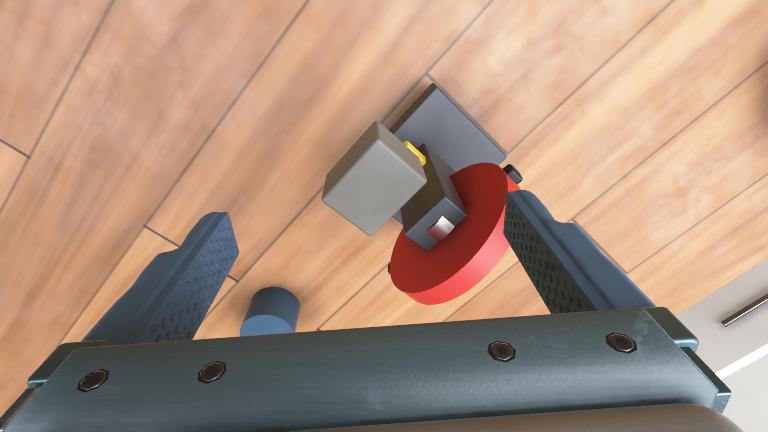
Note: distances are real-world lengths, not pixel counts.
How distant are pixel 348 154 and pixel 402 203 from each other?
4.2 centimetres

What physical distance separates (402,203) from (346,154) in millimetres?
44

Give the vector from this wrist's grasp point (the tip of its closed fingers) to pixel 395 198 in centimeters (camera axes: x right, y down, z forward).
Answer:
(1.2, -1.2, 4.2)

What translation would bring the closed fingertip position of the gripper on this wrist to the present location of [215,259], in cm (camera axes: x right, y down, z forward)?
(-5.5, 1.3, -2.0)

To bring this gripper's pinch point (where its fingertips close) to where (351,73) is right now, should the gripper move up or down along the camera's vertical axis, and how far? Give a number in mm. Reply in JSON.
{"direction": "up", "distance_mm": 125}

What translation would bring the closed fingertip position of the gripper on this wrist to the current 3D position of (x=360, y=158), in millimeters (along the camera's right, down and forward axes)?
(-5, -31, 31)

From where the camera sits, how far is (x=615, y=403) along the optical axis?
6.0 cm

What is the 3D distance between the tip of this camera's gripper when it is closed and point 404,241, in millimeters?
122

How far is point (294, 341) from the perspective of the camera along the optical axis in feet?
0.244

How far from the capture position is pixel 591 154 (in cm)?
38.8

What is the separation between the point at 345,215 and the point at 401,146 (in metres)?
0.048

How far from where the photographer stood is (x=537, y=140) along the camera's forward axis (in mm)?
378

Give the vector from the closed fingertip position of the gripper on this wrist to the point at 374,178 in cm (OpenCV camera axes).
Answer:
(0.1, -2.2, 3.6)

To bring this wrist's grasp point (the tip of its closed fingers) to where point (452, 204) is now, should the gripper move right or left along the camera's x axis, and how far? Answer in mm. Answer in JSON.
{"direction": "right", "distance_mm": 47}

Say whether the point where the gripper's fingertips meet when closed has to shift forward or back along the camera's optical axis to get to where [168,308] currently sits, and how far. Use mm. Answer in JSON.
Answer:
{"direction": "back", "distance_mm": 53}

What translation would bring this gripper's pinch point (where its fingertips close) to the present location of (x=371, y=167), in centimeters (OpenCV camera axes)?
(0.0, -2.7, 3.3)

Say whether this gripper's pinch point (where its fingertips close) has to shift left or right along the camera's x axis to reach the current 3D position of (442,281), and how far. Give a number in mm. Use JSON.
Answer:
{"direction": "right", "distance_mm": 38}

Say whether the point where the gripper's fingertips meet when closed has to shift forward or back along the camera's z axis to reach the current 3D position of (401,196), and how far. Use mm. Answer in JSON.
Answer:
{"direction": "forward", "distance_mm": 42}

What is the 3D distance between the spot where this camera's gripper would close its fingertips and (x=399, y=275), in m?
0.103

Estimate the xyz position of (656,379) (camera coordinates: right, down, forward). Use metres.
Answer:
(0.042, 0.025, 0.062)
